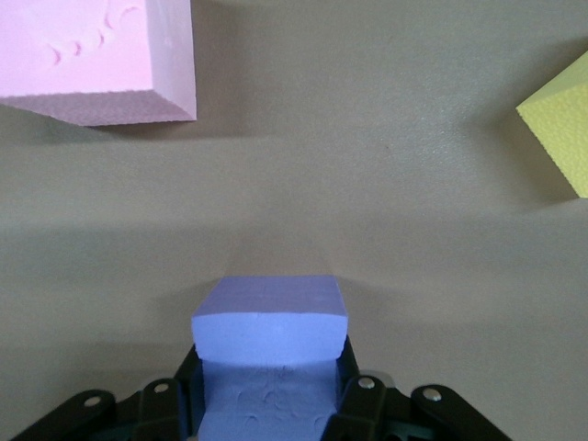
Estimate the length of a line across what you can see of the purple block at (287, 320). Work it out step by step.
Physical size ≈ 5.6 cm
Edge pixels: (192, 321), (346, 320)
Size in the image = √((346 - 192)² + (321 - 320)²) = 154 px
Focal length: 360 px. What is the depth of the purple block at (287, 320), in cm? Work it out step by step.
Distance from the camera = focal length × physical size / size in the image = 360 × 5.6 / 154 = 13.1 cm
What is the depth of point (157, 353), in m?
0.193
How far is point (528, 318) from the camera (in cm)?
19.2
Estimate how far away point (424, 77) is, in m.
0.181
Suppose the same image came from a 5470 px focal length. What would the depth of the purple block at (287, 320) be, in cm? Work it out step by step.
Distance from the camera = focal length × physical size / size in the image = 5470 × 5.6 / 154 = 198.9 cm
